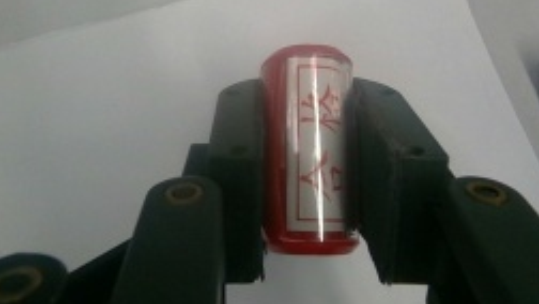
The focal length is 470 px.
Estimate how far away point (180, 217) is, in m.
0.065
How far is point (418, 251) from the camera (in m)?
0.075
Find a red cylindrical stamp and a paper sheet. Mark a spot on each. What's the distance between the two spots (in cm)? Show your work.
Red cylindrical stamp: pixel (306, 76), depth ≈ 9.4 cm
Paper sheet: pixel (93, 97), depth ≈ 13.6 cm
Gap across the image ≈ 5.9 cm
Depth gap = 13.6 - 9.4 = 4.2 cm
Distance = √(gap across the image² + depth gap²) = √(5.9² + 4.2²) = 7.2 cm
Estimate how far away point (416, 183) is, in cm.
7.2
